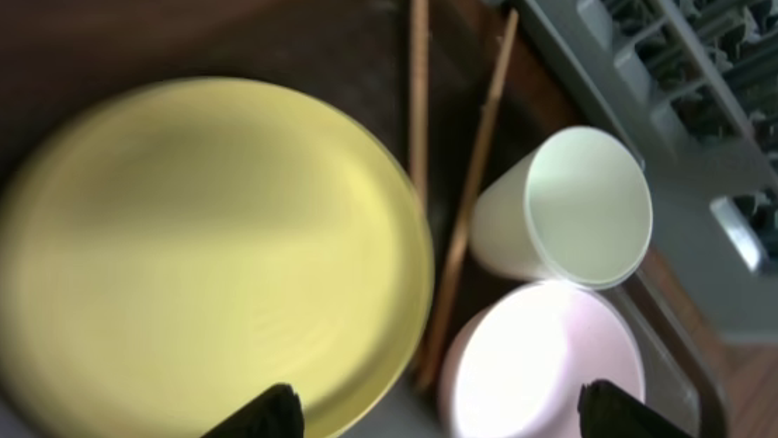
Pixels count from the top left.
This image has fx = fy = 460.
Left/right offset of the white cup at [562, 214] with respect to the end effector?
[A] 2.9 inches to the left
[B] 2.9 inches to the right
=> B
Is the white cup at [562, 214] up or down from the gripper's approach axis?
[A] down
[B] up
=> A
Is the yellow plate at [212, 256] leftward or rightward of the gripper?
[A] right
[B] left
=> B
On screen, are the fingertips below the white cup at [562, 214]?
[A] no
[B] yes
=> B
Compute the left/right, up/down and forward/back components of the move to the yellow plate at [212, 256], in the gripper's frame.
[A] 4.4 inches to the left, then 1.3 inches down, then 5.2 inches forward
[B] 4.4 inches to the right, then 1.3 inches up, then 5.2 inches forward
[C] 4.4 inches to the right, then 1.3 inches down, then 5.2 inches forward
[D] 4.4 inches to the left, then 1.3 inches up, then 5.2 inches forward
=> A
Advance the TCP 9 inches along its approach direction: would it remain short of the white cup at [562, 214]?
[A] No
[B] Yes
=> A
